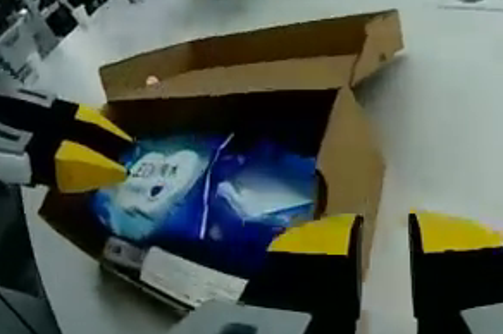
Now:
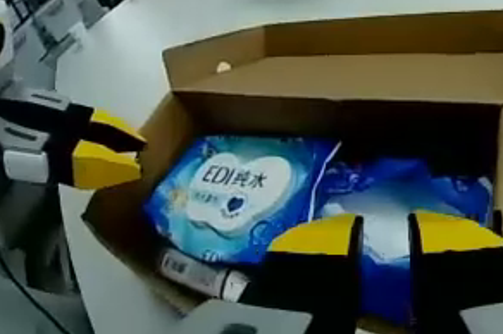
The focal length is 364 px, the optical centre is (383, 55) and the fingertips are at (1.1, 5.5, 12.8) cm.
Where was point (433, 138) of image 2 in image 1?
[298, 123]
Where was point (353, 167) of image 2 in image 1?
[243, 153]
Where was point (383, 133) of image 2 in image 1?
[264, 122]
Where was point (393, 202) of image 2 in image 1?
[269, 177]
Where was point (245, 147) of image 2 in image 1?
[166, 145]
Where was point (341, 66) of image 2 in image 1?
[246, 72]
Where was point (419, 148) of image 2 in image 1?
[293, 134]
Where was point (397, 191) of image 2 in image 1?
[271, 169]
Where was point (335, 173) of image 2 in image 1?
[230, 159]
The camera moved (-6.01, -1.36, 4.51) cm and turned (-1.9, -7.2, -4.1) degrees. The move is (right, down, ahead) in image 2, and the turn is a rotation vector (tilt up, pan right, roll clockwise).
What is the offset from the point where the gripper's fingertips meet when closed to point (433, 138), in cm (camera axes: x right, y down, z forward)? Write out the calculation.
Same point in image 1: (298, 123)
Lens distortion: small
Without the rotation = (298, 123) rotated by (1.9, 7.2, 4.1) degrees = (341, 105)
Shift in x = 341 − 433 = -92 px
Pixels from centre = 341 − 383 = -42 px
Depth = (focal length × move right − pixels from centre × move ahead) / shift = (364 × (-6.01) − (-42) × 4.51) / (-92) = (-2187.64 − (-189.42)) / (-92) = -1998.22 / (-92) = 21.7 cm
Right of the camera ≈ 3.0 cm
Down from the camera ≈ 5.1 cm
Offset = (right, down, depth) − fingertips = (3.0, 5.1, 21.7) − (1.1, 5.5, 12.8) = (1.9, -0.4, 8.9) cm
Between the fingers? no
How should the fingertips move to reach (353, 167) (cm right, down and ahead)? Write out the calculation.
Same point in image 1: (243, 153)
Lens distortion: too large to triangulate
Depth by eye ≈ 21.8 cm
Right of the camera ≈ -1.9 cm
Down from the camera ≈ 7.0 cm
Offset = (right, down, depth) − fingertips = (-1.9, 7.0, 21.8) − (1.1, 5.5, 12.8) = (-3.0, 1.5, 9.0) cm
Between the fingers? no
